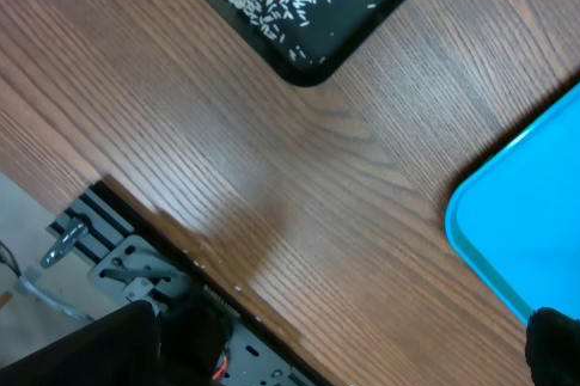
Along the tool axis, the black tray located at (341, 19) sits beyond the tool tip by 25.2 centimeters.
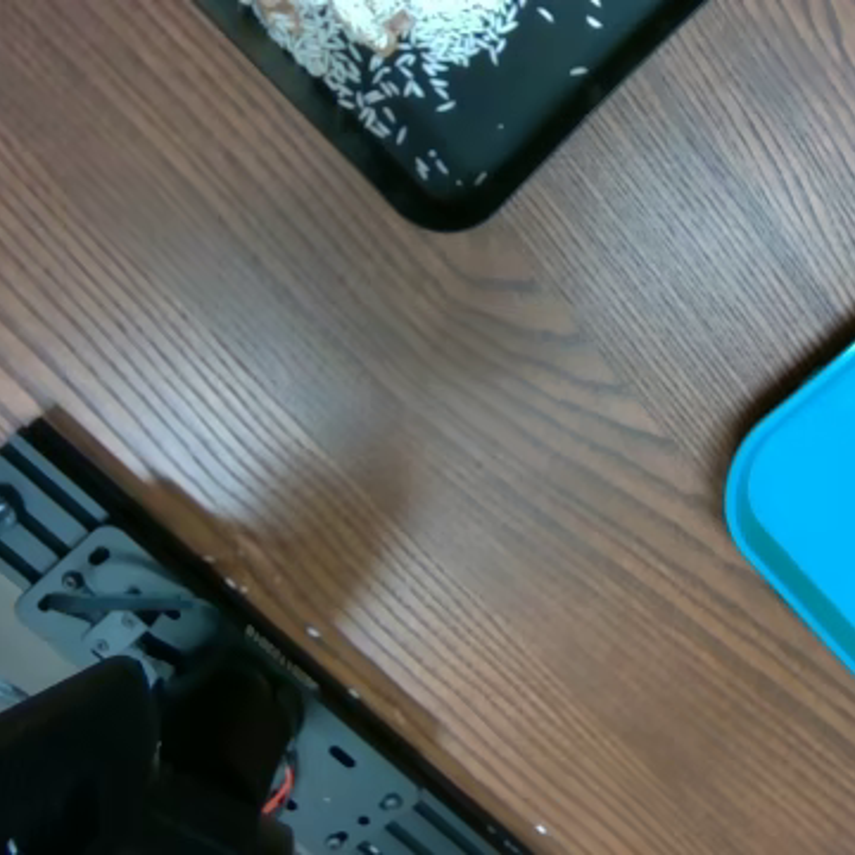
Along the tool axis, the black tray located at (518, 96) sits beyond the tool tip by 25.7 centimeters.
